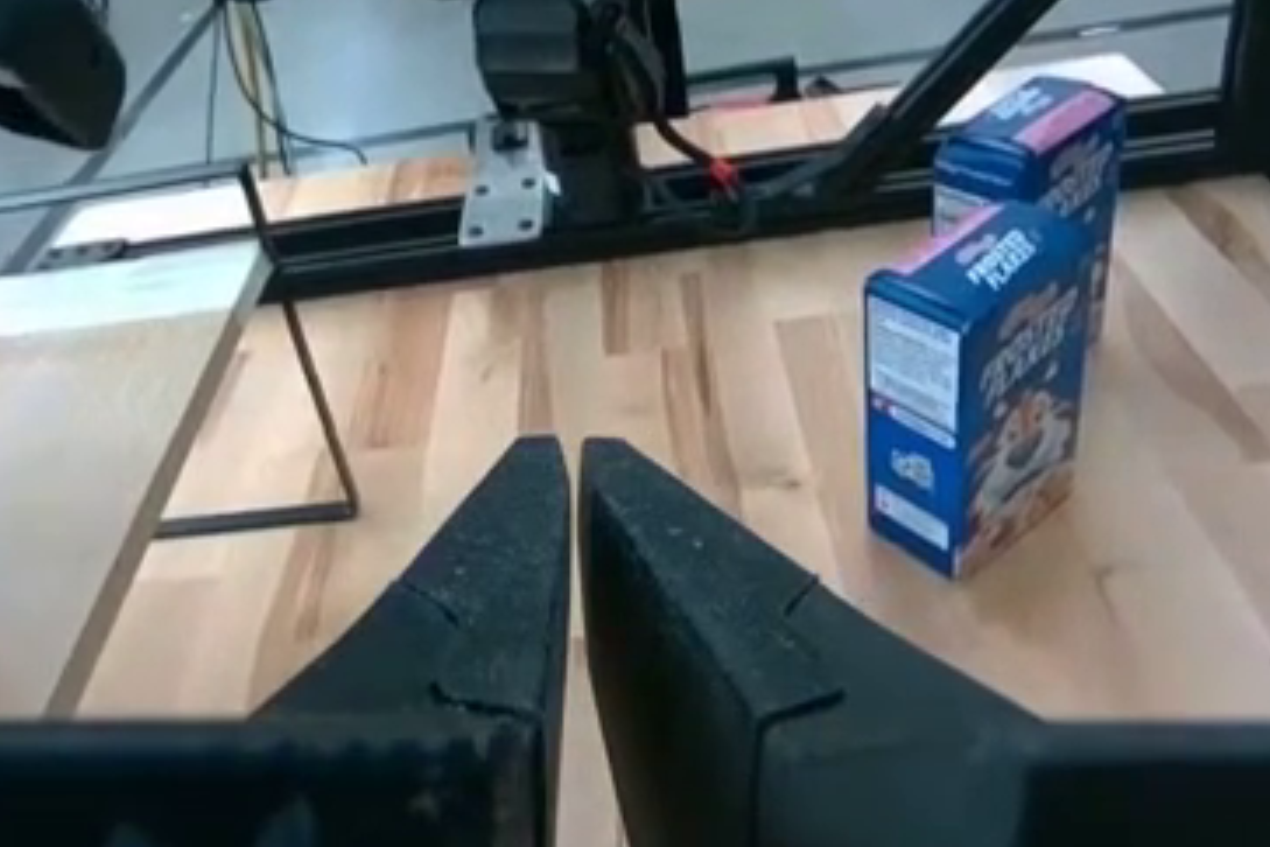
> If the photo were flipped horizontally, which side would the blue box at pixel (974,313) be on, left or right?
Left
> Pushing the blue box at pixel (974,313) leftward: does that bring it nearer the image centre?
Yes
